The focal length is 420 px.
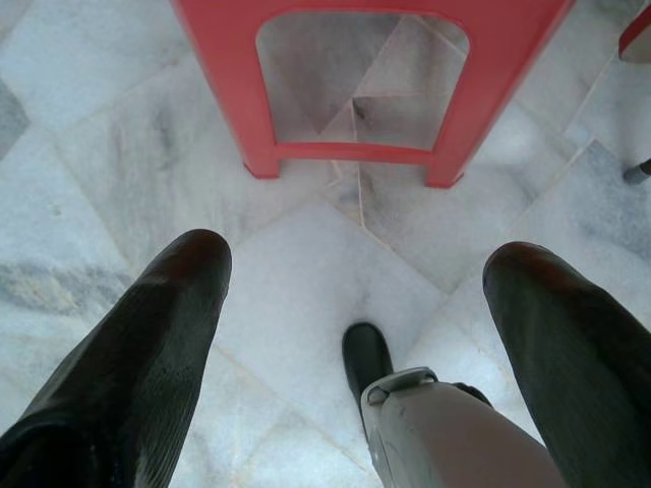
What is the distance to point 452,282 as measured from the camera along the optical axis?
2.067 ft

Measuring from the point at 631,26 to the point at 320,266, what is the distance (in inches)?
18.15

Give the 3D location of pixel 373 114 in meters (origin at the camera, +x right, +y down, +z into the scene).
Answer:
(0.081, -0.207, 0.653)

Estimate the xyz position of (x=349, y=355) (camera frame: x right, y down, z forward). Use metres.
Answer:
(0.040, 0.167, 0.615)

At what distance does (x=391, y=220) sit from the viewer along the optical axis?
0.640 m

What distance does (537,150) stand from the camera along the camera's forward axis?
0.637 meters

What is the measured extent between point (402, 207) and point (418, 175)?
0.189ft

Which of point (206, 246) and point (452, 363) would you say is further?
point (452, 363)

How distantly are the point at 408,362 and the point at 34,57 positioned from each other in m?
0.797

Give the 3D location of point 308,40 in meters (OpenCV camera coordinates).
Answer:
(-0.022, -0.332, 0.664)

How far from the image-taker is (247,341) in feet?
2.105

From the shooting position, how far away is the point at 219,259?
98mm

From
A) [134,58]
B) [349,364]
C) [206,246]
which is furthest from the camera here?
[134,58]

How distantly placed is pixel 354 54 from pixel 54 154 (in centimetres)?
52.1

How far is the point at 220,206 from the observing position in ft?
2.153

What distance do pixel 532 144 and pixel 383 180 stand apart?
0.241 metres

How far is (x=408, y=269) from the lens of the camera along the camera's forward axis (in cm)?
63.5

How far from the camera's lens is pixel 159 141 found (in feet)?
2.196

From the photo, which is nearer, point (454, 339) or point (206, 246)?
point (206, 246)

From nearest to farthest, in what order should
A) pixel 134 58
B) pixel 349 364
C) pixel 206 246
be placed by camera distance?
pixel 206 246 < pixel 349 364 < pixel 134 58

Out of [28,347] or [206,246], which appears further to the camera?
[28,347]

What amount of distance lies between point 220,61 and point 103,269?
469 mm

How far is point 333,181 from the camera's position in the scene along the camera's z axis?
649 millimetres
